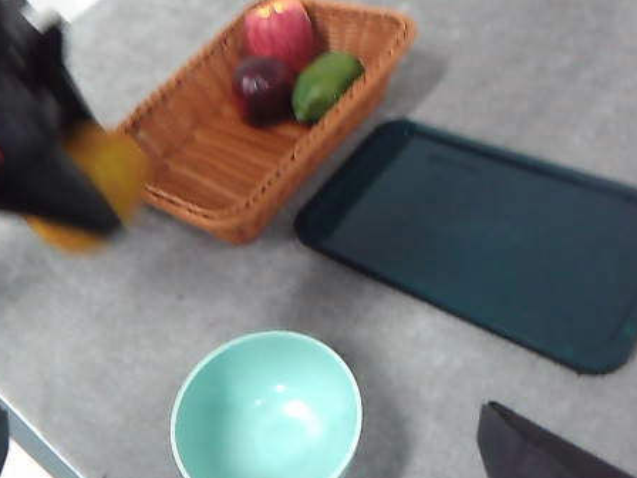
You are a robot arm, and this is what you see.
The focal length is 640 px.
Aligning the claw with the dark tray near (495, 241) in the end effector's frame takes 0.193 m to the right and 0.085 m down.
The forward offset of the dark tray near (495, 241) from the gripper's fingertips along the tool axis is 0.361 m.
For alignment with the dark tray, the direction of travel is right.
